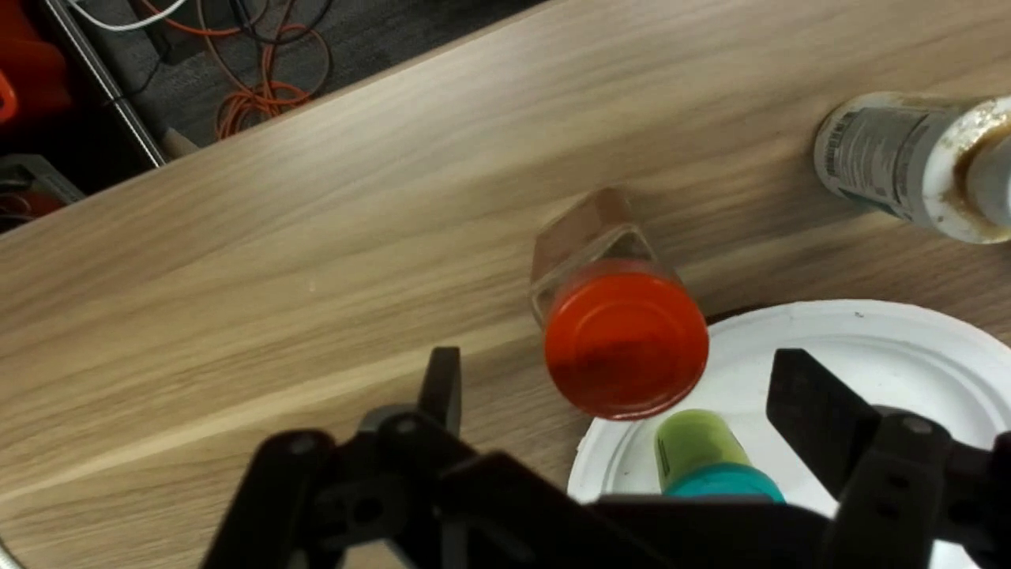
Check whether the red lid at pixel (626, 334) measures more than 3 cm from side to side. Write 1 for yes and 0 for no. 1
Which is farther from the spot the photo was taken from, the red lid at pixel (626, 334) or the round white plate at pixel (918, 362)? round white plate
